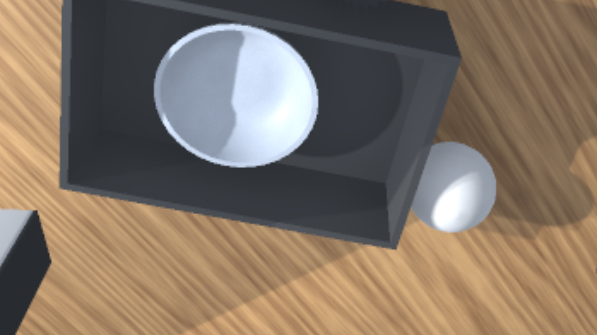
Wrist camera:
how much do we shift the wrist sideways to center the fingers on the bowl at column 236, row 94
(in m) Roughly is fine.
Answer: left 0.05 meters
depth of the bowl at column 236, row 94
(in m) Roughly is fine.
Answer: approx. 0.36 meters
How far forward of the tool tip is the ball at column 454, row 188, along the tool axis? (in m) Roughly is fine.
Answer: approx. 0.18 meters
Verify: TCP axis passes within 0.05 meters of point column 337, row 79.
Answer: nope
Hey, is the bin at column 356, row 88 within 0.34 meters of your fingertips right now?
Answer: yep
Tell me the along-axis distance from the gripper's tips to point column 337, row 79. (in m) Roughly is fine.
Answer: approx. 0.23 meters
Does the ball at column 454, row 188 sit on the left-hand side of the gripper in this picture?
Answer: nope
